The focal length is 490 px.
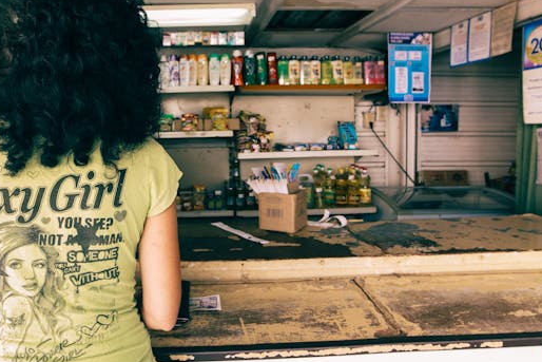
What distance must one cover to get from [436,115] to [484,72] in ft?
2.71

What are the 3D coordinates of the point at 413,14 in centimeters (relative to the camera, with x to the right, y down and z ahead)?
(121, -140, 401)

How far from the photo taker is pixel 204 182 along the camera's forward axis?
16.9 feet

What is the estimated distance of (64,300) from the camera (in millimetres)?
1139

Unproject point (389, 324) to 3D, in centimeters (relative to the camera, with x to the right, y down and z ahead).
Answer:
(42, 51, 174)

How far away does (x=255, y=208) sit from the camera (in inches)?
193

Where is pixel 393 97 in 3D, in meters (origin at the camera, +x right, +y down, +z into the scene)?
(1.23, -0.83, 4.79)

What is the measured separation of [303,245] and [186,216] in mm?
2372

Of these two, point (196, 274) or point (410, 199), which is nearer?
point (196, 274)

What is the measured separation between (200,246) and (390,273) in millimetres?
1000

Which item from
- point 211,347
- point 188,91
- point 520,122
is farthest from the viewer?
point 188,91

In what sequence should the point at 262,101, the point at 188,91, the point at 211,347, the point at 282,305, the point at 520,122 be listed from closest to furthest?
1. the point at 211,347
2. the point at 282,305
3. the point at 520,122
4. the point at 188,91
5. the point at 262,101

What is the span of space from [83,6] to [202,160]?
13.2ft

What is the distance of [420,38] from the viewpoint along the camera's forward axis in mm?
4754

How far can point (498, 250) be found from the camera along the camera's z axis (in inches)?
93.7

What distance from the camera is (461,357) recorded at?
74.9 inches

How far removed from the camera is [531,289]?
2089mm

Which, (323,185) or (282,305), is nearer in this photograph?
(282,305)

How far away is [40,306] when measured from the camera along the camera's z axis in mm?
1138

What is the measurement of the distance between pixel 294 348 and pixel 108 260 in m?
0.72

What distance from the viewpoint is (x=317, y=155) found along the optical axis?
4.87 metres

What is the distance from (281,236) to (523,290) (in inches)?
50.8

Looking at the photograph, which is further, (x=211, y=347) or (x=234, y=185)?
(x=234, y=185)
